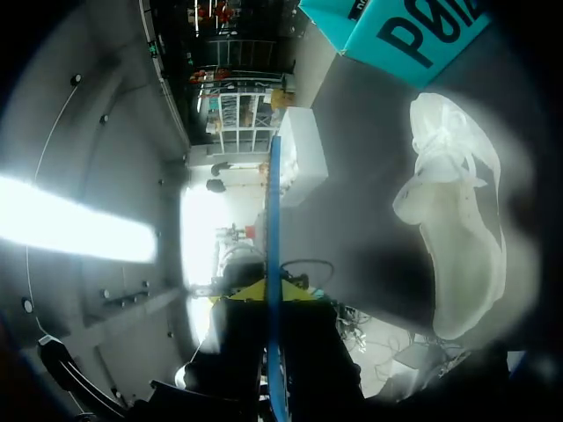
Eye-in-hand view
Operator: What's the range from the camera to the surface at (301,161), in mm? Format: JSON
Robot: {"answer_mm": 550}
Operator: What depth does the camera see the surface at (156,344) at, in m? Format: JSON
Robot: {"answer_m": 2.640}
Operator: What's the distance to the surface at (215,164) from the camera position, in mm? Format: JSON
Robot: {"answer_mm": 5007}
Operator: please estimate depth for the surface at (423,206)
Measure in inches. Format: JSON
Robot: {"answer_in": 4.8}
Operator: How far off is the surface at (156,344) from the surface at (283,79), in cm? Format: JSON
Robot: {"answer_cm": 603.9}
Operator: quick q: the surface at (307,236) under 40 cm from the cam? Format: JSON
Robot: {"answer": false}
